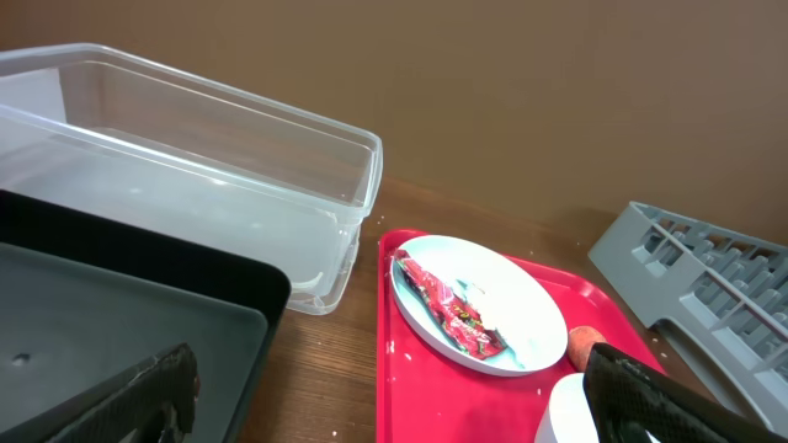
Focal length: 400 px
[request] Estimate how much forward motion is left before the fingertips draw level with the plate at pixel 458,260. [centimetres] Format: JSON
[reply] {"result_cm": 32.2}
[request] Estimate how much forward motion is left before the fingertips draw level with the black tray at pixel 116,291. [centimetres] Format: JSON
[reply] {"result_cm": 16.3}
[request] From the jaws, how far left or right is the plate at pixel 458,260 in centimetres? Format: JSON Count left as positive.
[reply] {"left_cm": -7.3}
[request] Is the black tray located on the left relative to the gripper in this image? Format: JSON
[reply] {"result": true}
